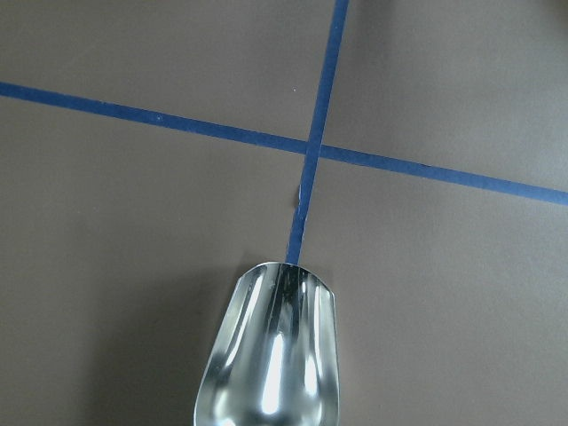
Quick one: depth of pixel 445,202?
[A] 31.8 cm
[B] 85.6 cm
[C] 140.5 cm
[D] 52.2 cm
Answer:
A
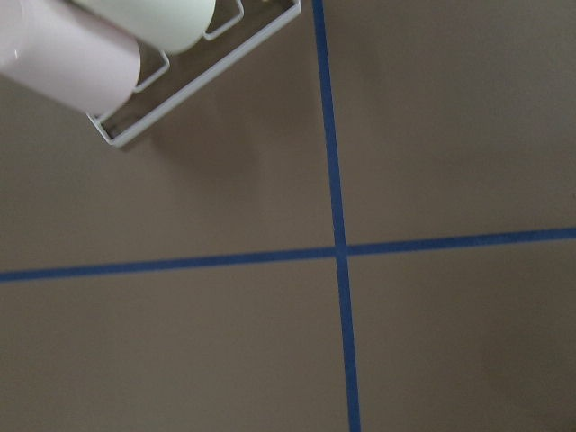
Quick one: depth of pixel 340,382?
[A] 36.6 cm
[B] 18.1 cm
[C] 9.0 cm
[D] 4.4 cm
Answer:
A
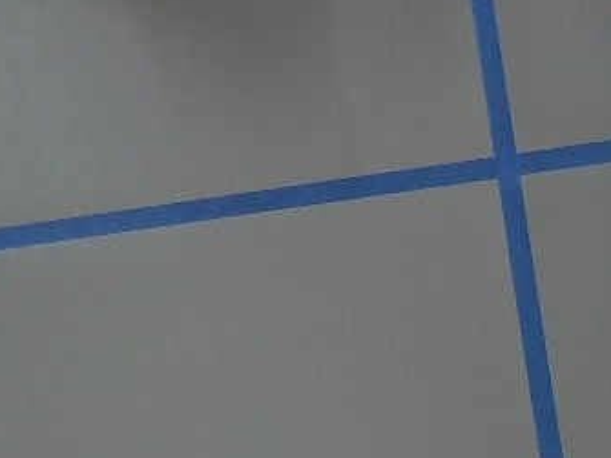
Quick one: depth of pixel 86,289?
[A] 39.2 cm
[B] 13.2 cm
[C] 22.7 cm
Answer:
A
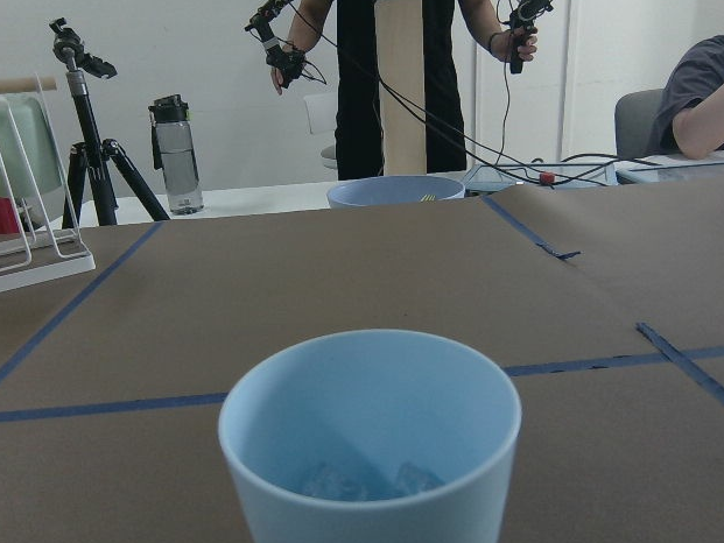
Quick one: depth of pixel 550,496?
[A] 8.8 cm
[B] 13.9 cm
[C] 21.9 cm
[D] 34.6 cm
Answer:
C
